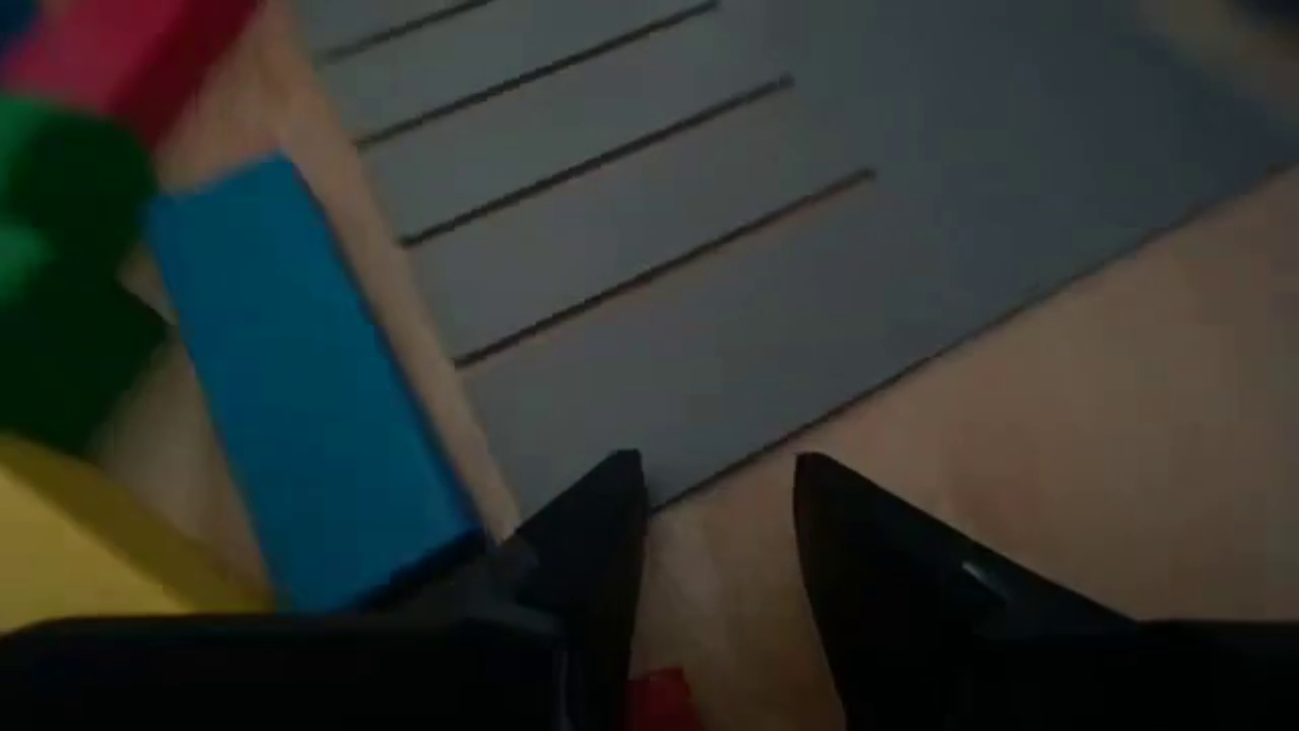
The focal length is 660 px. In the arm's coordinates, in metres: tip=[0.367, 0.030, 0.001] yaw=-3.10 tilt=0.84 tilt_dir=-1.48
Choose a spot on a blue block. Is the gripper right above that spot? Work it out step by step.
Blue block: pixel (305, 386)
Spot straight below the gripper: (716, 496)
Offset right in the image ≈ -0.071 m
Offset up in the image ≈ 0.016 m
Image right, in the arm's axes = (cos(yaw), sin(yaw)) = (cos(-3.10), sin(-3.10)) = (-0.999, -0.042)
Image up, in the arm's axes = (-sin(yaw), cos(yaw)) = (0.042, -0.999)
Move = offset right * image right + offset up * image up = -0.071 * (-0.999, -0.042) + 0.016 * (0.042, -0.999) = (0.072, -0.013) m
New position = tip + move = (0.367, 0.030) + (0.072, -0.013) = (0.439, 0.017) m
Distance to move = sqrt(0.072^2 + (-0.013)^2) = 0.073 m
Lined up (within 0.02 m)? 0.073 >= 0.02, so no
